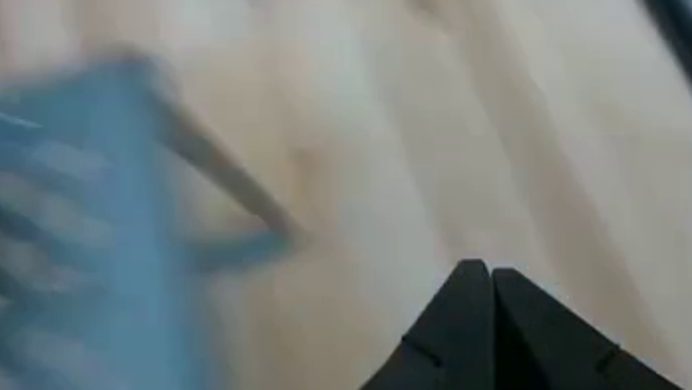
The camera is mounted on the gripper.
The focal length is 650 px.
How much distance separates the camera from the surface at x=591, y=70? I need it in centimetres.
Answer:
30.2
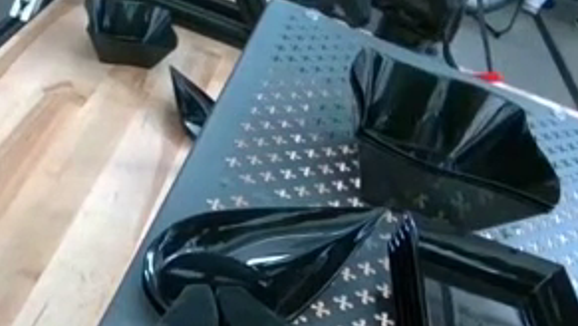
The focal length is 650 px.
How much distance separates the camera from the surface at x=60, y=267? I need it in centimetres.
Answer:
39.1
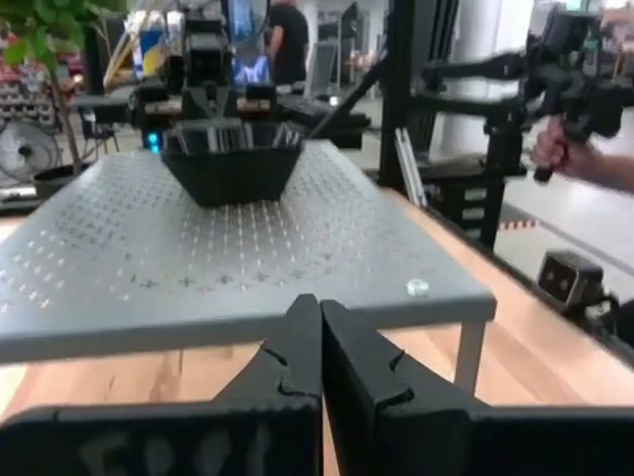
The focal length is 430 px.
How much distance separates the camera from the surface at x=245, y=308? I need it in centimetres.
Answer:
17.3
